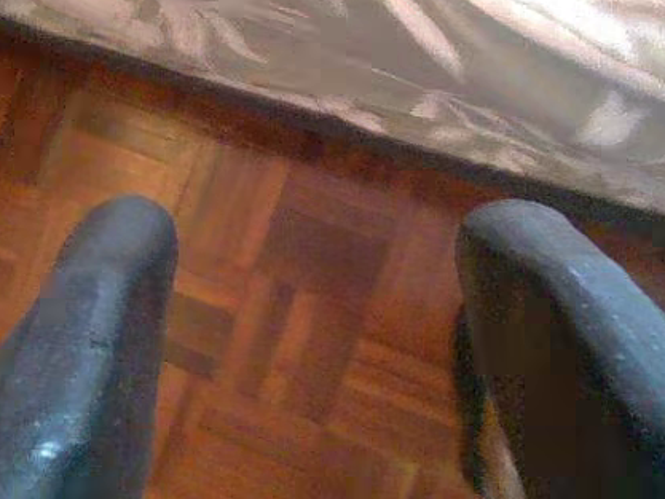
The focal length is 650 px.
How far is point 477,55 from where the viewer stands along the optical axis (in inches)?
13.30

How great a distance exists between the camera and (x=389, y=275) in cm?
69.3

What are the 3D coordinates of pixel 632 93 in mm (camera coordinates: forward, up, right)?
(334, 80, 152)

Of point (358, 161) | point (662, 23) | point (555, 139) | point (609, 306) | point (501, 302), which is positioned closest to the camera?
point (609, 306)

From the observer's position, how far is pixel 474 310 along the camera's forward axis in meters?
0.105

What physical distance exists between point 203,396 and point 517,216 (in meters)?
0.649

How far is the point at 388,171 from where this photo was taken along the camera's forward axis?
2.256 feet

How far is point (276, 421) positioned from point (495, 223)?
2.094 ft

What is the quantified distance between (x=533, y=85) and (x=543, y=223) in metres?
0.282

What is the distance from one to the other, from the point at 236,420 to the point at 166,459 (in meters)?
0.089

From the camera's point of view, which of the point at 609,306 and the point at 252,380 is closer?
the point at 609,306

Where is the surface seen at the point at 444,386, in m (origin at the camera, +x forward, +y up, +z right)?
(0.700, -0.142, 0.115)

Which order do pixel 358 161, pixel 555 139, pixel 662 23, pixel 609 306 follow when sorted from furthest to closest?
pixel 358 161, pixel 555 139, pixel 662 23, pixel 609 306

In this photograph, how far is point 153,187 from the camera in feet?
2.260

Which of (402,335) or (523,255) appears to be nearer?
(523,255)

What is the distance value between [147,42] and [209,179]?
249 millimetres

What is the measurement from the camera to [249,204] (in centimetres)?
68.8

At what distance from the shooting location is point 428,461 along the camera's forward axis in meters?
0.702

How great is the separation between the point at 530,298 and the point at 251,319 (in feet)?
2.057

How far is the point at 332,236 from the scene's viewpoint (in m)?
0.690

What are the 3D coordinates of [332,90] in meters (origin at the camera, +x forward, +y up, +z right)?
(0.422, 0.106, -0.001)

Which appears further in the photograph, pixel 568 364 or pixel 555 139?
pixel 555 139

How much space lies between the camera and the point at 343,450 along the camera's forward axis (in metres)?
0.702
